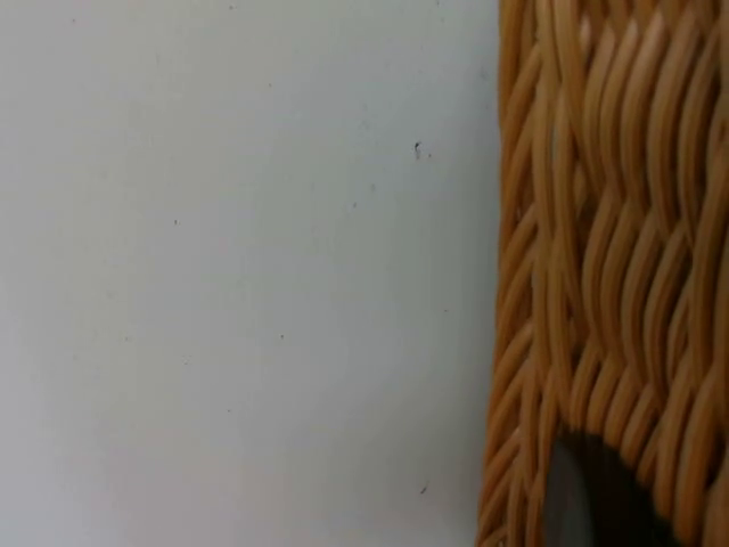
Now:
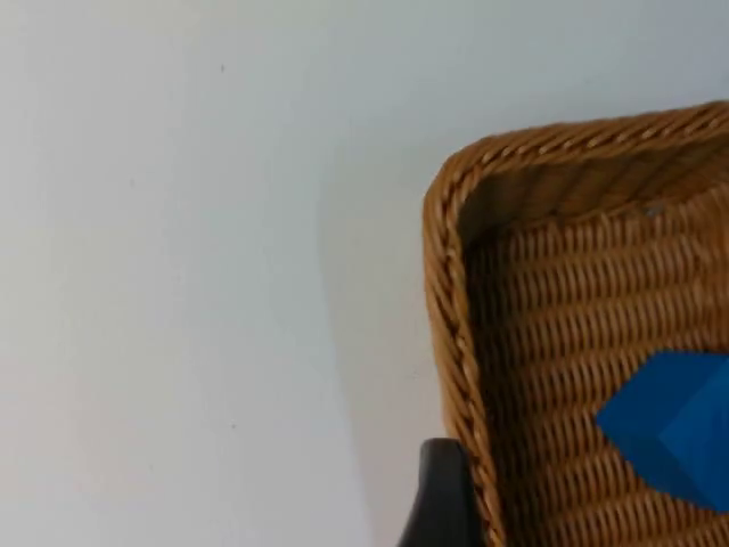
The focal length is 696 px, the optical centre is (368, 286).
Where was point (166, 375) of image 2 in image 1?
out of view
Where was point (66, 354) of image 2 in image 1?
out of view
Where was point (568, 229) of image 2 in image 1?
out of view
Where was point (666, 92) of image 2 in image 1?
out of view
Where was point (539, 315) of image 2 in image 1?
out of view
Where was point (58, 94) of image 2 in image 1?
out of view
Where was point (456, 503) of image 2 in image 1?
on the gripper
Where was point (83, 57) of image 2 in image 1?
out of view
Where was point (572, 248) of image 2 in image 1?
out of view
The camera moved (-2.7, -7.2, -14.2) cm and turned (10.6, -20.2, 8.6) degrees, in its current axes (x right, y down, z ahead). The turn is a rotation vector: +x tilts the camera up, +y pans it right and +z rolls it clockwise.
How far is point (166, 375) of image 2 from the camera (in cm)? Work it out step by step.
In image 1: out of view, so can't triangulate
Depth by eye ≈ 30.3 cm
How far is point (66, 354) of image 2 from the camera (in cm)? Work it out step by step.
In image 1: out of view, so can't triangulate
Depth by eye ≈ 29.3 cm
